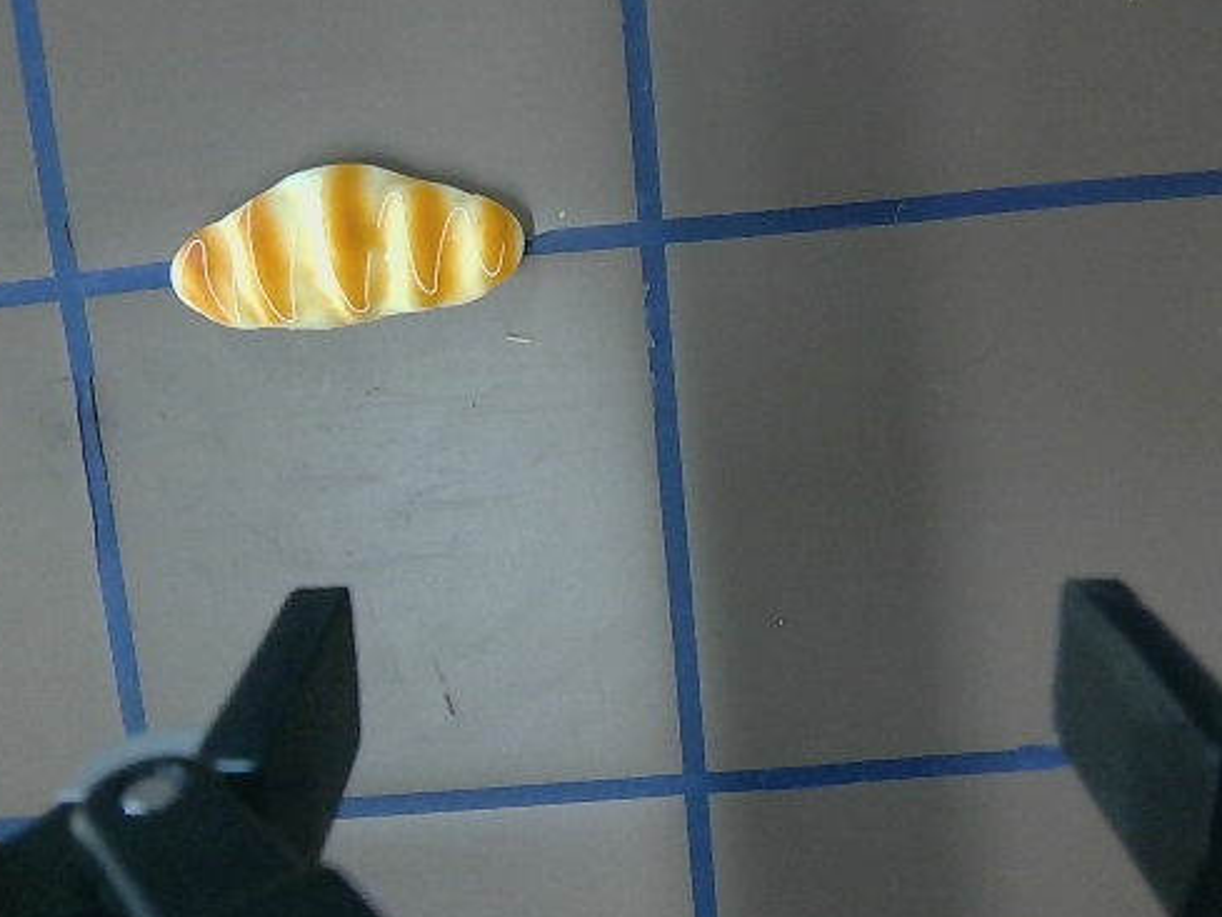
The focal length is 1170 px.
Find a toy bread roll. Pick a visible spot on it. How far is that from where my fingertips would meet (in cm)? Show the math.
Where the fingertips would meet: pixel (706, 607), depth ≈ 15.9 cm
Toy bread roll: pixel (343, 246), depth ≈ 44.3 cm
Ahead = object depth − fingertip depth = 44.3 − 15.9 = 28.4 cm
Right of the fingertips ≈ -11.7 cm
Down from the fingertips ≈ -6.8 cm
Straight-line distance = √(ahead² + right² + down²) = √(28.4² + (-11.7)² + (-6.8)²) = 31.5 cm
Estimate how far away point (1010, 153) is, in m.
0.46
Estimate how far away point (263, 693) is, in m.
0.12
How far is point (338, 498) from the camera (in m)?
0.49
